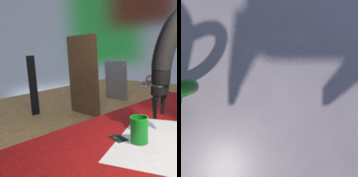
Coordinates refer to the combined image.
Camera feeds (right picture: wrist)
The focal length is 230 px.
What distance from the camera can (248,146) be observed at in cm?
20.7

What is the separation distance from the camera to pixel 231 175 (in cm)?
20.8

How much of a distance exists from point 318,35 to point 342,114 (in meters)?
0.074

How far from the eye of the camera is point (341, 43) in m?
0.203

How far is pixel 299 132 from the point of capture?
0.207 m

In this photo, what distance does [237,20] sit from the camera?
20.0 cm

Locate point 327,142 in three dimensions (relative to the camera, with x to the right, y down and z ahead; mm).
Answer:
(52, 49, 208)

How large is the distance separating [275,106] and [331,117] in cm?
5.1

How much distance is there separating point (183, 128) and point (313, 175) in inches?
5.01

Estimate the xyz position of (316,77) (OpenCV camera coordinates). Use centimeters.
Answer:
(4.1, -1.0, 20.4)

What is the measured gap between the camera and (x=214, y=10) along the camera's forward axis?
200 mm

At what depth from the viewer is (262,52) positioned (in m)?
0.202

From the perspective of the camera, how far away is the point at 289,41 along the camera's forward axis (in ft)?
0.663

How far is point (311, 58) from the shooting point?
8.00 inches

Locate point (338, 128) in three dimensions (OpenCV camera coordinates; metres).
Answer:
(0.061, 0.036, 0.207)
